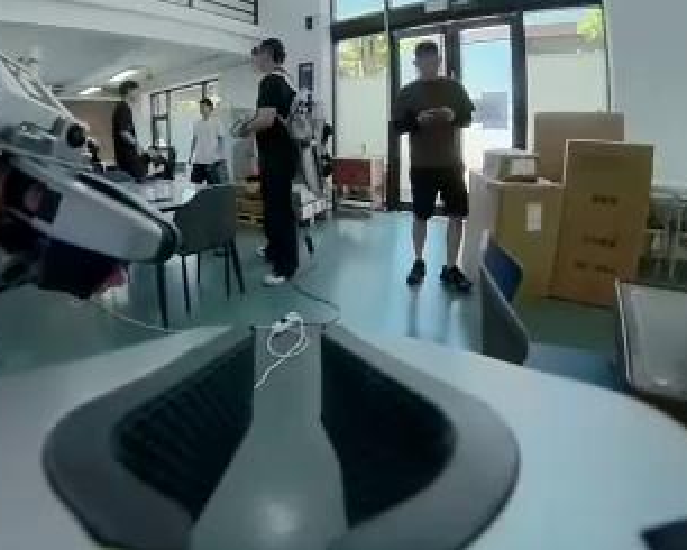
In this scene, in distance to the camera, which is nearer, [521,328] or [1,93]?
[1,93]

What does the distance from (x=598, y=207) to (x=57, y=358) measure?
3384mm

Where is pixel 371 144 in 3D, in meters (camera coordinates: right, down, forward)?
(0.433, -1.794, 4.555)

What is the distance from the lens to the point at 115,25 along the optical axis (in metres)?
2.596

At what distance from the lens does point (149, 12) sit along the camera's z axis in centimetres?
281.0

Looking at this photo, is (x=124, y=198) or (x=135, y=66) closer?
(x=124, y=198)

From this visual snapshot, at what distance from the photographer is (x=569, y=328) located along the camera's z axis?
206.4 cm

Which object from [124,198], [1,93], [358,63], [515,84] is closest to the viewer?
[1,93]

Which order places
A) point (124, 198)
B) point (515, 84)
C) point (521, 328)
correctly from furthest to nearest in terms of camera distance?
1. point (515, 84)
2. point (521, 328)
3. point (124, 198)

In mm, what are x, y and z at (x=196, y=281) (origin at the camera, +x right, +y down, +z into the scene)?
(-1121, 91, 2521)

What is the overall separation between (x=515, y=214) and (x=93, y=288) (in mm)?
2406

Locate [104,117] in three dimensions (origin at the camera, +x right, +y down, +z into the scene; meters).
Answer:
(-5.249, -3.194, 5.741)

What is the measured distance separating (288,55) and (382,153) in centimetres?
211.5

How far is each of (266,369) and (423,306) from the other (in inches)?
45.56

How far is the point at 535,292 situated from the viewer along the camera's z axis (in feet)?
7.890

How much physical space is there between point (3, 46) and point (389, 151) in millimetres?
5392

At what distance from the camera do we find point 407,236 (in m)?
3.745

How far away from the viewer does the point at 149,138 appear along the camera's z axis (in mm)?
6837

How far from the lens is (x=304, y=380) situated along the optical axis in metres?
1.697

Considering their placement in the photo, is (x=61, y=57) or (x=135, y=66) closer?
(x=61, y=57)

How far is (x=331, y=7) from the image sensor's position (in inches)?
153.77

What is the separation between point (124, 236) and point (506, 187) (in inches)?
92.47

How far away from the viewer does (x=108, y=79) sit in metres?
4.729
